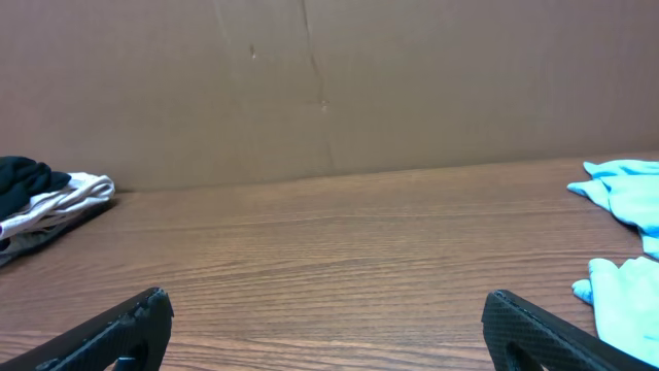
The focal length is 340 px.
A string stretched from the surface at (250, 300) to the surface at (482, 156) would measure 46.4 cm.
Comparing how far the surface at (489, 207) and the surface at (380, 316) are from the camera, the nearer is the surface at (380, 316).
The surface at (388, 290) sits 35.5 cm from the camera.
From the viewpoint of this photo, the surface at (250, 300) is 37.4 cm away.
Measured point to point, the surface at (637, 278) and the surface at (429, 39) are 40.2 cm apart.
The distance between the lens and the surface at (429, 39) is 52.3 cm.
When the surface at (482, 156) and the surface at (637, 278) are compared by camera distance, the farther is the surface at (482, 156).
